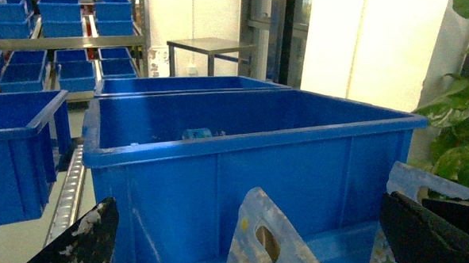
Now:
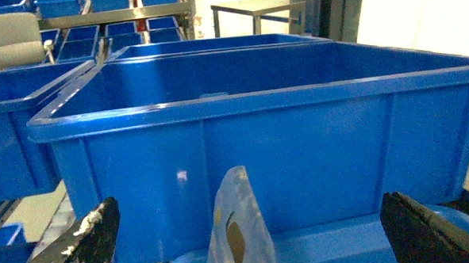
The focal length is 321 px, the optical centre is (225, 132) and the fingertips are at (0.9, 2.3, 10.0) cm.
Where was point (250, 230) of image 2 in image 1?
[281, 229]
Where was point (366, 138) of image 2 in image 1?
[331, 169]
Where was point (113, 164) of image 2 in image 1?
[147, 188]
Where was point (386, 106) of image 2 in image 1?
[346, 145]
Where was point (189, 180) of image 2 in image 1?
[203, 202]
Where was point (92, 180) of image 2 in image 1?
[131, 201]
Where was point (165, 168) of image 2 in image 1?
[187, 192]
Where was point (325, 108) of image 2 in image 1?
[305, 146]
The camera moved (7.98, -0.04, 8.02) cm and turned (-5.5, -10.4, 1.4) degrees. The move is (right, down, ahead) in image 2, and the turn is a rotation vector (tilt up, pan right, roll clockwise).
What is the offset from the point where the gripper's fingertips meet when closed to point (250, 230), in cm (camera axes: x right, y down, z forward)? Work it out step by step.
Same point in image 1: (281, 229)
Lens distortion: small
Without the rotation = (281, 229) rotated by (5.5, 10.4, -1.4) degrees = (344, 198)
Disparity in x = 344 - 250 = 94 px
Pixels from centre = 344 - 225 = 119 px
Depth = (focal length × move right - pixels from centre × move ahead) / disparity = (321 × 7.98 - 119 × 8.02) / 94 = (2561.58 - 954.38) / 94 = 1607.2 / 94 = 17.1 cm
Right of the camera = (x - centre x) × depth / focal length = (250 - 225) × 17.1 / 321 = 1.3 cm
Down from the camera = (y - centre y) × depth / focal length = (230 - 132) × 17.1 / 321 = 5.2 cm
From the fingertips = (right, down, depth) - fingertips = (1.3, 5.2, 17.1) - (0.9, 2.3, 10.0) = (0.4, 2.9, 7.1) cm
If I closed now, would that point be between the fingertips? no
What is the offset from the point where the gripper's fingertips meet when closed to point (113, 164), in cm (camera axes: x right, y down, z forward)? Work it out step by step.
Same point in image 1: (147, 188)
Lens distortion: small
Without the rotation = (147, 188) rotated by (5.5, 10.4, -1.4) degrees = (208, 157)
Disparity in x = 208 - 113 = 95 px
Pixels from centre = 208 - 225 = -17 px
Depth = (focal length × move right - pixels from centre × move ahead) / disparity = (321 × 7.98 - (-17) × 8.02) / 95 = (2561.58 - (-136.34)) / 95 = 2697.92 / 95 = 28.4 cm
Right of the camera = (x - centre x) × depth / focal length = (113 - 225) × 28.4 / 321 = -9.9 cm
Down from the camera = (y - centre y) × depth / focal length = (164 - 132) × 28.4 / 321 = 2.8 cm
From the fingertips = (right, down, depth) - fingertips = (-9.9, 2.8, 28.4) - (0.9, 2.3, 10.0) = (-10.8, 0.5, 18.4) cm
If I closed now, would that point be between the fingertips? no
